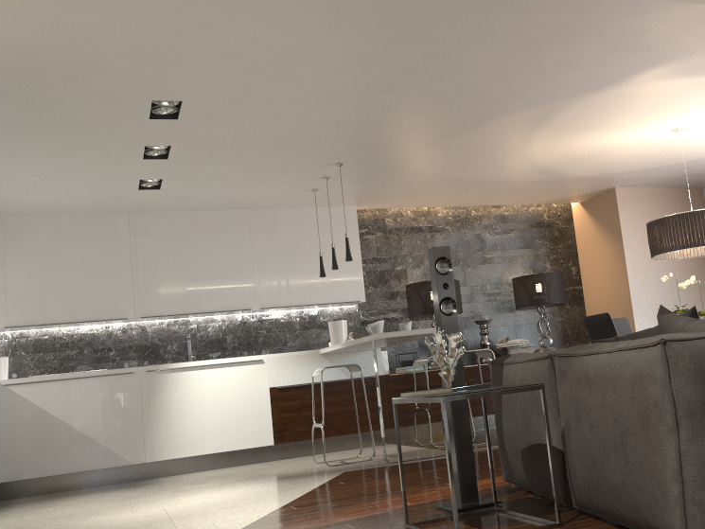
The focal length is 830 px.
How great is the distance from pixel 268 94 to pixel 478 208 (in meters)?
4.85

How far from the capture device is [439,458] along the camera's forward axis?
635 centimetres

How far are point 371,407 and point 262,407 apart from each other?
1065 mm

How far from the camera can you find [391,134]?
6435 millimetres

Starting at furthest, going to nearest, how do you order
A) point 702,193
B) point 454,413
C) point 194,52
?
point 702,193
point 194,52
point 454,413

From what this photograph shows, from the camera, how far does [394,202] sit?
8917 mm

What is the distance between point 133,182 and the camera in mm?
7209

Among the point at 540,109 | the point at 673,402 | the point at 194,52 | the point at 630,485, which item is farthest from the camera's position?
the point at 540,109

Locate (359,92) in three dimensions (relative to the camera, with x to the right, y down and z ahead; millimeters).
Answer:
(48, -1119, 5429)

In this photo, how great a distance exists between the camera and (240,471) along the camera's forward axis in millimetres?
7310

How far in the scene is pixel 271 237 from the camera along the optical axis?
341 inches

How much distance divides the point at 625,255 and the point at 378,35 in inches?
217

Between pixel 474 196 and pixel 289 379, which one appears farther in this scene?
pixel 474 196

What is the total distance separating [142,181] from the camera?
7357 millimetres

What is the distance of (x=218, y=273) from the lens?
845 centimetres

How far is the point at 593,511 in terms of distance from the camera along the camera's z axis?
3233 mm

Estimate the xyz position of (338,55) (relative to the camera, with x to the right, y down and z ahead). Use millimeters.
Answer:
(-76, -1197, 4790)

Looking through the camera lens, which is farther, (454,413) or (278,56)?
(278,56)

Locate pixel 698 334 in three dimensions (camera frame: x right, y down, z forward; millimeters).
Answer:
(1120, 228, 2595)

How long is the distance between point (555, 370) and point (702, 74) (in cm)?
309

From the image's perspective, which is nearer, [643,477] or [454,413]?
[643,477]

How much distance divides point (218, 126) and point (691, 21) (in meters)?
3.18

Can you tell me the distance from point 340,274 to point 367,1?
4863 mm
